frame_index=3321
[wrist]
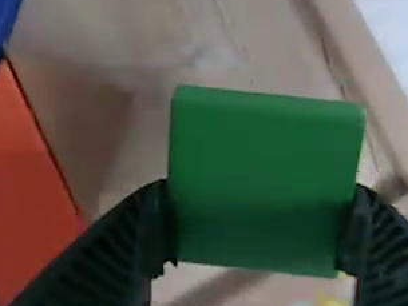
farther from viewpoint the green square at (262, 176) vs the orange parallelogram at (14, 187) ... the orange parallelogram
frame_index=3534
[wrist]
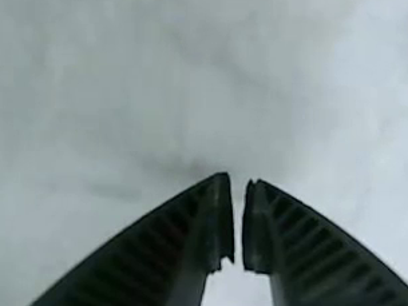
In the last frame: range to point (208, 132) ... 0.123 m
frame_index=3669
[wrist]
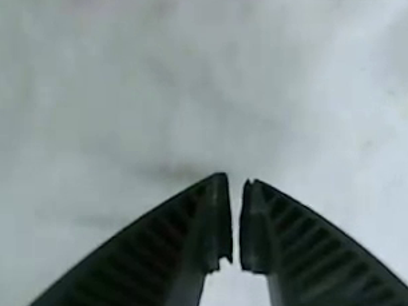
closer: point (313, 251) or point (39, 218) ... point (313, 251)
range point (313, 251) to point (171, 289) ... 0.024 m
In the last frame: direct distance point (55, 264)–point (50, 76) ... 0.041 m
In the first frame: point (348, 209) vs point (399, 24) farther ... point (399, 24)
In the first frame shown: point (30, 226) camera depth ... 0.154 m
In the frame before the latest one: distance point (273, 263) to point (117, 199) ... 0.039 m
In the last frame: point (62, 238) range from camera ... 0.133 m
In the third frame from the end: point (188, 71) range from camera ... 0.158 m
